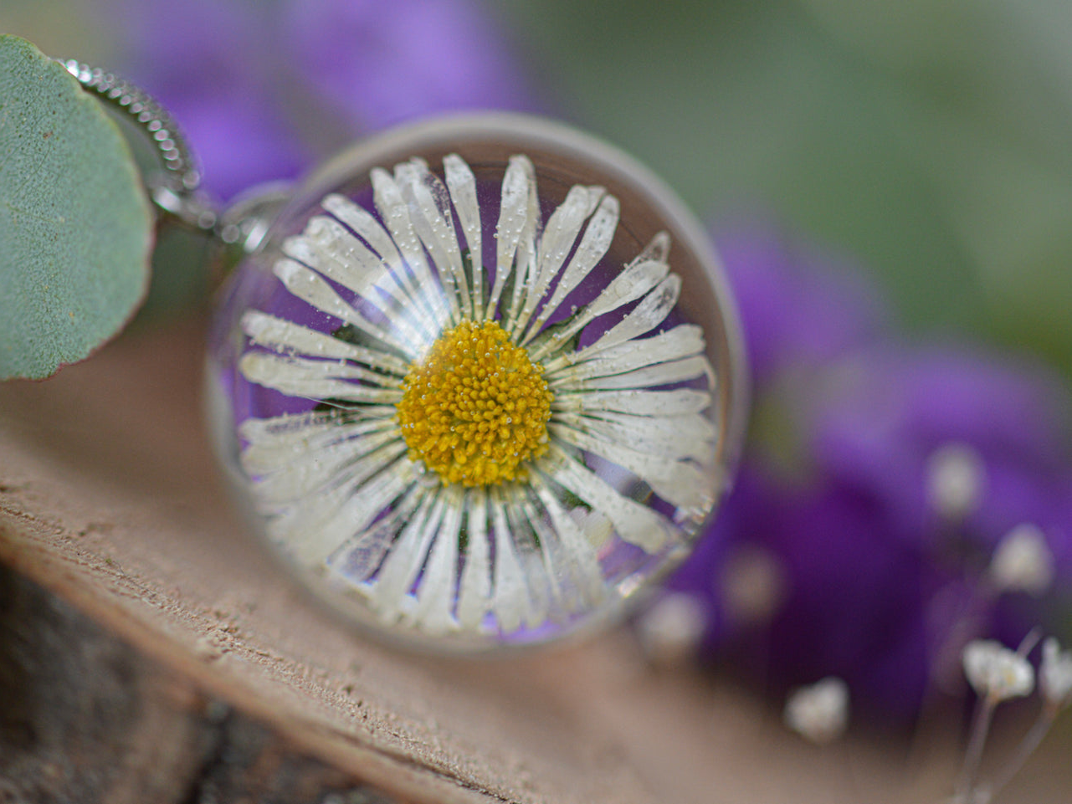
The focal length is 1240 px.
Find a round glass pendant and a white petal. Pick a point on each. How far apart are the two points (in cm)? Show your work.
Round glass pendant: at (477, 382), depth: about 5.4 cm
White petal: at (314, 342), depth: about 5.6 cm
Difference in the image plane: about 0.8 cm
Depth difference = 5.6 - 5.4 = 0.2 cm
Total distance = sqrt(difference in the image plane^2 + depth difference^2) = sqrt(0.8^2 + 0.2^2) = 0.8 cm
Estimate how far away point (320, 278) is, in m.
0.06
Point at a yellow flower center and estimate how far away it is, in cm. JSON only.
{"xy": [474, 407], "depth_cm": 5.4}
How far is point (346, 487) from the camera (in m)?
0.06
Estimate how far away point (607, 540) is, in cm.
5.7
